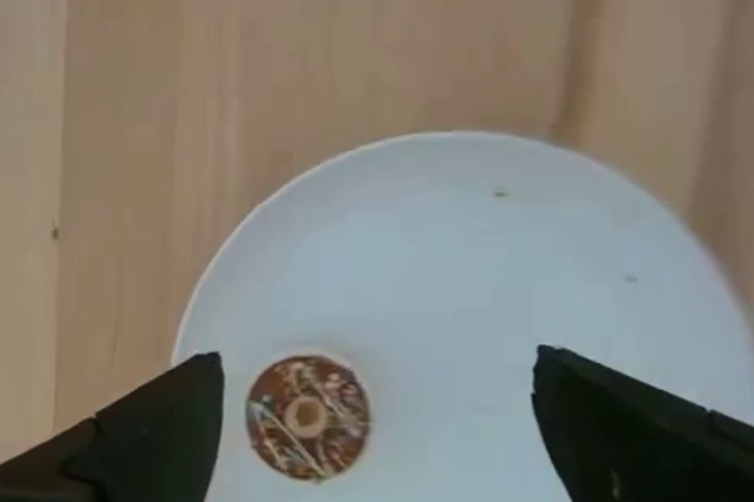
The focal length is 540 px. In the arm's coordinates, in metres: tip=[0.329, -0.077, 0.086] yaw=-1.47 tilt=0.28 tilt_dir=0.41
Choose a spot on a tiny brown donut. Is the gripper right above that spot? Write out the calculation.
Tiny brown donut: at (309, 416)
Spot straight below the gripper: (374, 303)
Error right in the picture ≈ -0.024 m
Error up in the picture ≈ -0.041 m
Picture right, in the arm's axes = (cos(yaw), sin(yaw)) = (cos(-1.47), sin(-1.47)) = (0.101, -0.995)
Picture up, in the arm's axes = (-sin(yaw), cos(yaw)) = (0.995, 0.101)
Move = error right · picture right + error up · picture up = -0.024 · (0.101, -0.995) + (-0.041) · (0.995, 0.101) = (-0.043, 0.020) m
Target = tip + move = (0.329, -0.077) + (-0.043, 0.020) = (0.286, -0.057) m
Distance to move = √((-0.043)² + 0.020²) = 0.047 m
Lined up (within 0.02 m)? 0.047 ≥ 0.02, so no
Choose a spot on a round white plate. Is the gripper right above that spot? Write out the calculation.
Round white plate: at (502, 280)
Spot straight below the gripper: (374, 303)
Error right in the picture ≈ 0.044 m
Error up in the picture ≈ 0.009 m
Picture right, in the arm's axes = (cos(yaw), sin(yaw)) = (cos(-1.47), sin(-1.47)) = (0.101, -0.995)
Picture up, in the arm's axes = (-sin(yaw), cos(yaw)) = (0.995, 0.101)
Move = error right · picture right + error up · picture up = 0.044 · (0.101, -0.995) + 0.009 · (0.995, 0.101) = (0.013, -0.043) m
Target = tip + move = (0.329, -0.077) + (0.013, -0.043) = (0.342, -0.120) m
Distance to move = √(0.013² + (-0.043)²) = 0.045 m
Lined up (within 0.02 m)? 0.045 ≥ 0.02, so no
